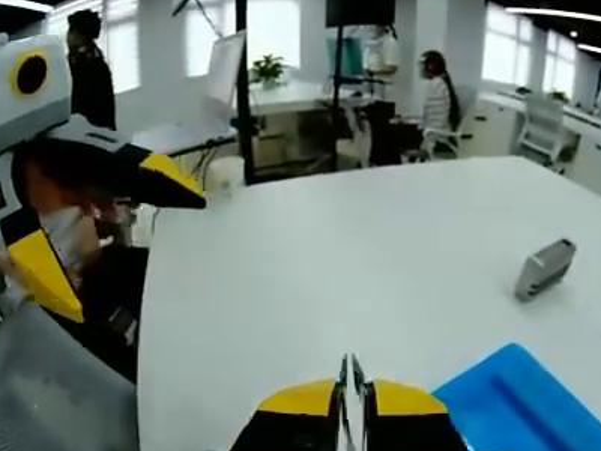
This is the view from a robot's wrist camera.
Q: What's the extra depth of the spot at pixel [370, 101] beyond the spot at pixel [299, 196]? In cm, please. Roughly is fine. Digits only.
A: 140
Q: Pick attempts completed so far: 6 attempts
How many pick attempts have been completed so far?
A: 6 attempts have been completed so far.
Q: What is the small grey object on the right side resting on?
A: The white table
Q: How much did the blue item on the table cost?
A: I can't tell its price from the photo.
Q: how far away is the spot at pixel [553, 133] from the camera in this shot
In cm, please. Roughly is fine. Digits only.
A: 195
Q: Out of the spot at pixel [232, 72] and the container @ [535, 433], which is closer in?
A: container @ [535, 433]
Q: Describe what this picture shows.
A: A robot gripper with black and yellow fingers is over a white table holding a small grey object and a blue item, with another robot arm at the left and people in an office behind.
Q: Camera-to-spot at pixel [111, 203] range? In cm, please. Roughly is fine. Digits only.
A: 19
